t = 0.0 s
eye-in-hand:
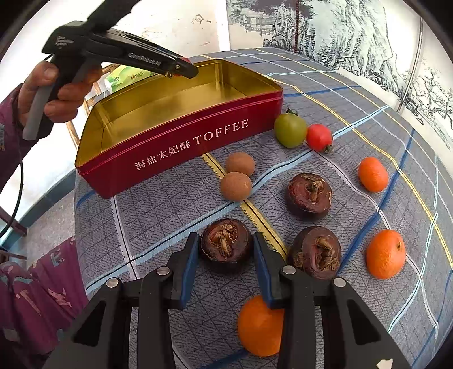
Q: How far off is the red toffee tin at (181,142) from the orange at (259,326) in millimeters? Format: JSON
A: {"result_mm": 154}
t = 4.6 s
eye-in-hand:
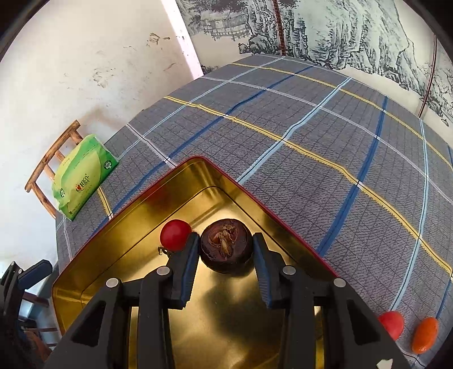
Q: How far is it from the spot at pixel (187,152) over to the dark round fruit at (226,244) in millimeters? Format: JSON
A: {"result_mm": 150}
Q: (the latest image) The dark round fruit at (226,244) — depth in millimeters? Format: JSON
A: {"result_mm": 110}
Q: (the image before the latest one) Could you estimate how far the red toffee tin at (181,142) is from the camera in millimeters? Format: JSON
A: {"result_mm": 154}
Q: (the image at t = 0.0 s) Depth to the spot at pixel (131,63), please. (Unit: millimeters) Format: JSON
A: {"result_mm": 95}
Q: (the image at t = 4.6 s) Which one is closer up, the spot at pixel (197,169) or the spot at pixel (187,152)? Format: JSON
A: {"result": "spot at pixel (197,169)"}
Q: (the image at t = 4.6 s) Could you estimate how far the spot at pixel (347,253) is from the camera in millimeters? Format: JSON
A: {"result_mm": 114}
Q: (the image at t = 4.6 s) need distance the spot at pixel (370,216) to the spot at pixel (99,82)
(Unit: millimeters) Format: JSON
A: {"result_mm": 985}
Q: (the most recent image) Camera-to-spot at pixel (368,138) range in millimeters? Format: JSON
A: {"result_mm": 170}
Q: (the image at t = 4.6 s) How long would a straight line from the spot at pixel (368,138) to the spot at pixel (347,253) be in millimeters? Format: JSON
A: {"result_mm": 166}
